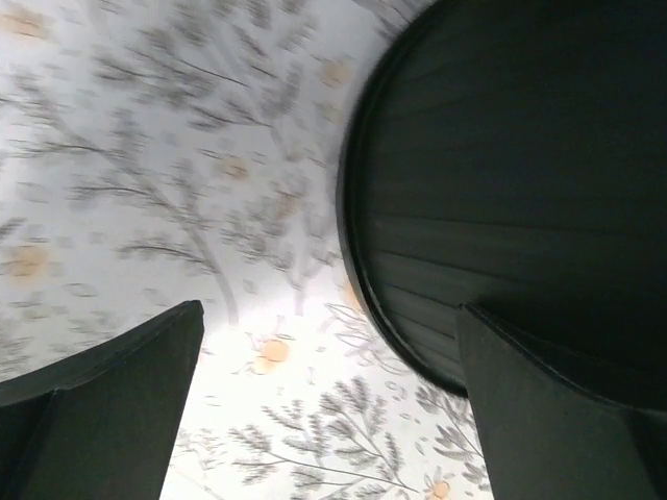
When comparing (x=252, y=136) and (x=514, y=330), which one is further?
(x=252, y=136)

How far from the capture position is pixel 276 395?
0.23 metres

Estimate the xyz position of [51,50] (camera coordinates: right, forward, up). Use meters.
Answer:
(-0.116, 0.183, 0.082)

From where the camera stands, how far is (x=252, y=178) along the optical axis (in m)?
0.21

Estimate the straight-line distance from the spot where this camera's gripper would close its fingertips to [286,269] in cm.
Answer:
7.7

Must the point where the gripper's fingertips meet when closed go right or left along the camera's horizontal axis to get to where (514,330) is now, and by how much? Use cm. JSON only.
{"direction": "right", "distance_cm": 4.7}

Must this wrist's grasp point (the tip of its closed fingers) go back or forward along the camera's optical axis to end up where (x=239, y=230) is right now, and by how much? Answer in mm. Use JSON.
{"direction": "forward", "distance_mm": 64}

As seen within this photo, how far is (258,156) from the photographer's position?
211mm

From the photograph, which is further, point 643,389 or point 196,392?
point 196,392

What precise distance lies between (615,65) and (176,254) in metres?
0.18

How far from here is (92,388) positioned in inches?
3.19

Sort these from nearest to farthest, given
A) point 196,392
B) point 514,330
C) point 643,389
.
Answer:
point 643,389 → point 514,330 → point 196,392

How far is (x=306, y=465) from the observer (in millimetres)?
238

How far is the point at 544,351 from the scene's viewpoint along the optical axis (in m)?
0.10

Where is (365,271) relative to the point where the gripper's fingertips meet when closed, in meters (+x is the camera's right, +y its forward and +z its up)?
(0.017, 0.072, 0.010)

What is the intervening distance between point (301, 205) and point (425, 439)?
0.15m

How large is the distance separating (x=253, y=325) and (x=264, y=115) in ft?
0.33

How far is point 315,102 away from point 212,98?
48mm

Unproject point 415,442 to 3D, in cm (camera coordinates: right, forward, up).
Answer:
(4.7, 25.5, -11.1)

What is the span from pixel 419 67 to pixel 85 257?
0.17 metres

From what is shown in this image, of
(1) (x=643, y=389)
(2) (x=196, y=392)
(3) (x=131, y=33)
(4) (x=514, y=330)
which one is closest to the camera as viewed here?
(1) (x=643, y=389)

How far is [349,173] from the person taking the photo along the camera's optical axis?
0.21 meters

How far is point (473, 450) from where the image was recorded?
10.56 inches

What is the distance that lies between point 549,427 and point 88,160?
7.70 inches

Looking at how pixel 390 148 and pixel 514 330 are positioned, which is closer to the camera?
pixel 514 330

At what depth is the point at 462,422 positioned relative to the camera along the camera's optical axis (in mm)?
263

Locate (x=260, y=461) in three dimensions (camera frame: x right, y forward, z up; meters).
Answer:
(-0.038, 0.230, -0.110)
